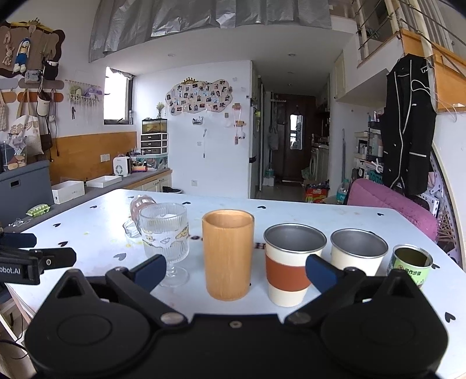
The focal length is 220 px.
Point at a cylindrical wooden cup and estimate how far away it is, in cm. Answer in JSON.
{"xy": [227, 229], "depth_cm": 25.3}
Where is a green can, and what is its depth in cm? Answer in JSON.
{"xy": [419, 258], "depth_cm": 24.2}
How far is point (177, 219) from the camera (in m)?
0.282
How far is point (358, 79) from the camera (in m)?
1.318
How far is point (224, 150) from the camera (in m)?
2.664
